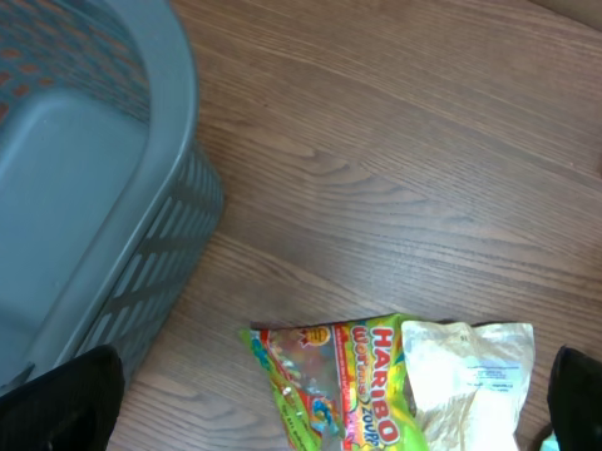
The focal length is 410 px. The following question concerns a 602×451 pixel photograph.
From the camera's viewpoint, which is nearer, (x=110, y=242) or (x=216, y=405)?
(x=110, y=242)

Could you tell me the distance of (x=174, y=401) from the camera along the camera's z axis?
1.422 ft

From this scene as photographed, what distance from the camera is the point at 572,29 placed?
43.4 cm

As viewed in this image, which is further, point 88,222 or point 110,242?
point 88,222

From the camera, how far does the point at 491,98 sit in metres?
0.435

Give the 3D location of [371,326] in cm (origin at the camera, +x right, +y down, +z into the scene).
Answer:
(7.2, 10.2, 40.8)

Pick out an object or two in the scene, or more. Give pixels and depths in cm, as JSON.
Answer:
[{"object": "candy bag", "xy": [330, 375], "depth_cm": 39.2}, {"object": "pale pouch", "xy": [468, 375], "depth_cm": 36.9}]

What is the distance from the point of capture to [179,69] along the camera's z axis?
0.580 feet

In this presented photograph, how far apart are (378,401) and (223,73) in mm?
379

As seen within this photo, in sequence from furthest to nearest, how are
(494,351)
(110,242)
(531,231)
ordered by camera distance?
(531,231)
(494,351)
(110,242)

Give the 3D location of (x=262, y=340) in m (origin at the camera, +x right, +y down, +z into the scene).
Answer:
(-0.038, 0.116, 0.414)

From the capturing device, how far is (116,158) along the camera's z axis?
1.465 ft

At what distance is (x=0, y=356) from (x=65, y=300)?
348 mm

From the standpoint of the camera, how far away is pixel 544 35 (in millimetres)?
435

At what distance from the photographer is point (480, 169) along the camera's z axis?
0.430 meters

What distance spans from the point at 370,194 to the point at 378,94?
11.2 centimetres

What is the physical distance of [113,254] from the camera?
17.6cm

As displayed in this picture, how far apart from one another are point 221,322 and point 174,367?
2.65 inches
